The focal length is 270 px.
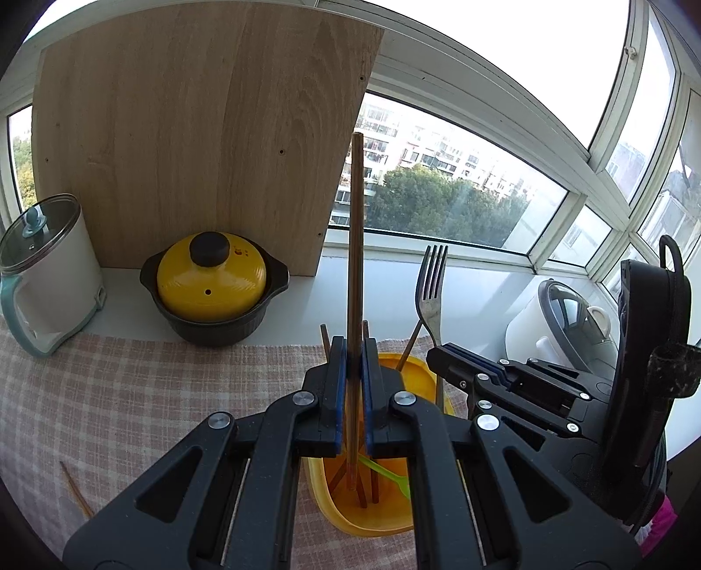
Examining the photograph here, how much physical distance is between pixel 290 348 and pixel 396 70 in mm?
420

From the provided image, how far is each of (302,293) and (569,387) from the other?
0.387 meters

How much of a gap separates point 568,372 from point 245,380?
1.079 feet

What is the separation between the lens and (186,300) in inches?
10.08

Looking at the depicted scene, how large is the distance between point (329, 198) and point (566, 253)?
113.7cm

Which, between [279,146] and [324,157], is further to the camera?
[324,157]

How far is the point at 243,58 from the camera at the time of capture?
226 millimetres

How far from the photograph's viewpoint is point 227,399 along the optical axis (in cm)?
27.1

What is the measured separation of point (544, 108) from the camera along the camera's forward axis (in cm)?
42.3

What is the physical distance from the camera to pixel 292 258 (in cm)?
43.5

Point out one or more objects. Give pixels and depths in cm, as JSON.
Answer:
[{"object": "yellow holder", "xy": [421, 382], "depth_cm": 22.5}, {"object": "fork", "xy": [432, 290], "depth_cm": 18.1}, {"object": "checked cloth", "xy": [132, 386], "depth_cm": 22.8}]

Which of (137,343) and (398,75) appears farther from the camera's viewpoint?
(398,75)

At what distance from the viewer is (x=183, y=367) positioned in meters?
0.277

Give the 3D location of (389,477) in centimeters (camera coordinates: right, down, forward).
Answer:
(3.3, 17.2, 18.3)

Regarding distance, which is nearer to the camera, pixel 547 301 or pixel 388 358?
pixel 388 358

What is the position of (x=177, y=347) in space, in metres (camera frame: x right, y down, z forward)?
(-0.228, 0.092, 0.293)

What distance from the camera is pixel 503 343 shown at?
1.585 ft

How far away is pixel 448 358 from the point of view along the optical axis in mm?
160
